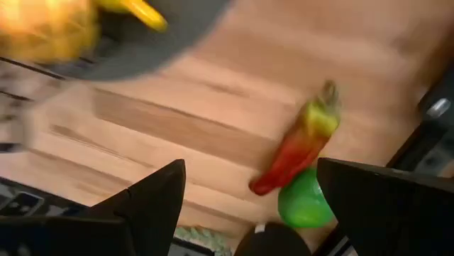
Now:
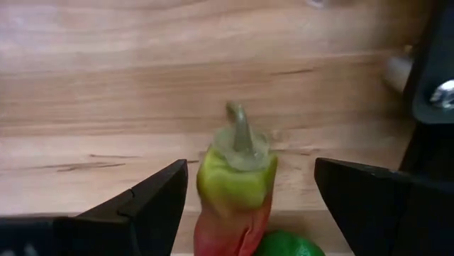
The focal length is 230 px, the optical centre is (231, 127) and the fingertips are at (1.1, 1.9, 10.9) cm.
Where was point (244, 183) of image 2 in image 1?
[327, 120]
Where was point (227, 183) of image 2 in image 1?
[319, 118]
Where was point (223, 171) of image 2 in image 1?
[319, 112]
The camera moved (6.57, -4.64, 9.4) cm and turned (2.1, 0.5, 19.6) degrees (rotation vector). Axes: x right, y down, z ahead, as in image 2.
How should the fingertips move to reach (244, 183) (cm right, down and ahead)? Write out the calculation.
Same point in image 1: (327, 120)
Lens distortion: small
Without the rotation = (327, 120) rotated by (-2.1, -0.5, -19.6) degrees = (318, 97)
Disparity in y = 97 − 183 = -86 px
Pixels from centre = 97 − 127 = -30 px
Depth = (focal length × move down − pixels from centre × move ahead) ÷ disparity = (230 × (-4.64) − (-30) × 9.4) ÷ (-86) = (-1067.2 − (-282)) ÷ (-86) = -785.2 ÷ (-86) = 9.1 cm
Right of the camera = (x − centre x) × depth ÷ focal length = (244 − 231) × 9.1 ÷ 230 = 0.5 cm
Down from the camera = (y − centre y) × depth ÷ focal length = (183 − 127) × 9.1 ÷ 230 = 2.2 cm
Offset = (right, down, depth) − fingertips = (0.5, 2.2, 9.1) − (1.1, 1.9, 10.9) = (-0.6, 0.3, -1.8) cm
Between the fingers? yes
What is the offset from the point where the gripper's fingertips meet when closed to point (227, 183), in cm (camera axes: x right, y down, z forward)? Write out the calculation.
Same point in image 1: (319, 118)
Lens distortion: small
Without the rotation = (319, 118) rotated by (-2.1, -0.5, -19.6) degrees = (310, 98)
Disparity in y = 98 − 183 = -85 px
Pixels from centre = 98 − 127 = -29 px
Depth = (focal length × move down − pixels from centre × move ahead) ÷ disparity = (230 × (-4.64) − (-29) × 9.4) ÷ (-85) = (-1067.2 − (-272.6)) ÷ (-85) = -794.6 ÷ (-85) = 9.3 cm
Right of the camera = (x − centre x) × depth ÷ focal length = (227 − 231) × 9.3 ÷ 230 = -0.2 cm
Down from the camera = (y − centre y) × depth ÷ focal length = (183 − 127) × 9.3 ÷ 230 = 2.3 cm
Offset = (right, down, depth) − fingertips = (-0.2, 2.3, 9.3) − (1.1, 1.9, 10.9) = (-1.3, 0.4, -1.6) cm
Between the fingers? yes
